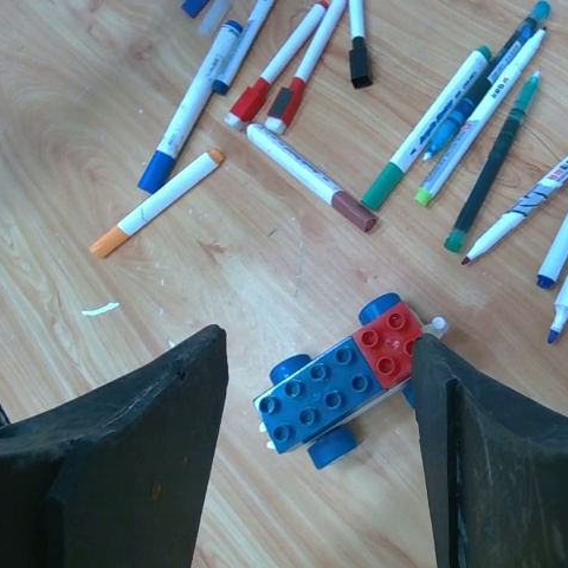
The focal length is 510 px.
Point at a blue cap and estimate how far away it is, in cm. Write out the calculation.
Position in the image: (163, 162)
Edge pixels: (148, 190), (166, 154)
Size in pixels = √((166 - 148)² + (190 - 154)²) = 40 px
Actual size ≈ 2.9 cm
Depth = focal length · actual size / size in pixels = 510 · 2.9 / 40 = 37.0 cm
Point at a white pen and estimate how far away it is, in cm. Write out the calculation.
Position in the image: (501, 88)
Edge pixels: (420, 201), (542, 28)
Size in pixels = √((542 - 420)² + (201 - 28)²) = 212 px
Actual size ≈ 12.9 cm
Depth = focal length · actual size / size in pixels = 510 · 12.9 / 212 = 31.0 cm
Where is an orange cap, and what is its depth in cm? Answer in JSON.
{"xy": [115, 237], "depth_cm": 37.4}
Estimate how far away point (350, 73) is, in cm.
33.5
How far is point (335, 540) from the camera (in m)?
0.285
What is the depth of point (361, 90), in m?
0.344
